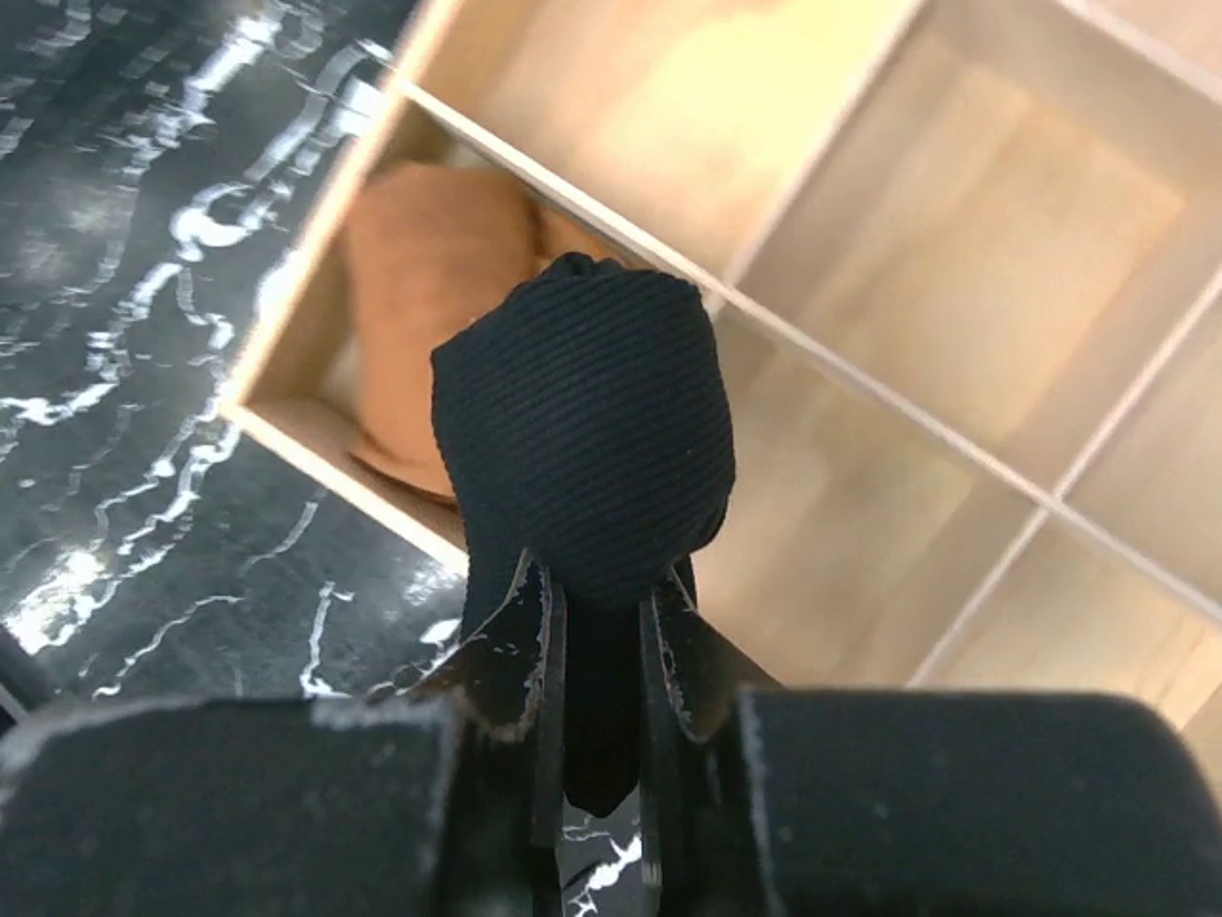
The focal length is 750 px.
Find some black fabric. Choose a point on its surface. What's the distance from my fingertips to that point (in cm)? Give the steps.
Where the fingertips would meet: pixel (609, 564), depth ≈ 14.9 cm
Black fabric: pixel (583, 409), depth ≈ 11.3 cm
Ahead = object depth - fingertip depth = 11.3 - 14.9 = -3.6 cm
Right of the fingertips ≈ -0.4 cm
Down from the fingertips ≈ -2.8 cm
Total distance = √(ahead² + right² + down²) = √((-3.6)² + (-0.4)² + (-2.8)²) = 4.6 cm
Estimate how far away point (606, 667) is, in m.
0.12
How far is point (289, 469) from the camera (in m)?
0.28
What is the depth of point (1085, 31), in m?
0.20
